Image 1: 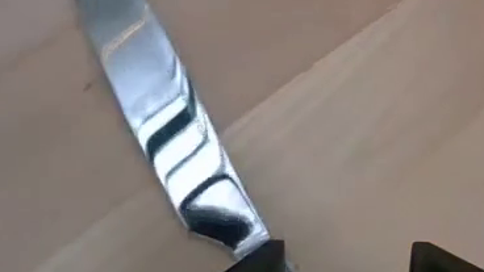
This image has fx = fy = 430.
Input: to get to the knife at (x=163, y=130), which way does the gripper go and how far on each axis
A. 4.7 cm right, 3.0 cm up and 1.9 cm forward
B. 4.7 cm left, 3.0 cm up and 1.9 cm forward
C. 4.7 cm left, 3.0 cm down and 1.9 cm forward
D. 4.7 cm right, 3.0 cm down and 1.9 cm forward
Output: B
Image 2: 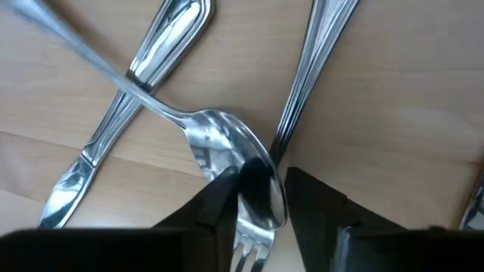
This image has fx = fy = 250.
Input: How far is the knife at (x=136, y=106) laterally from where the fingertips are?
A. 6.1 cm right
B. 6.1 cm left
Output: B
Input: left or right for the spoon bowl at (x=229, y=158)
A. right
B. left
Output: B
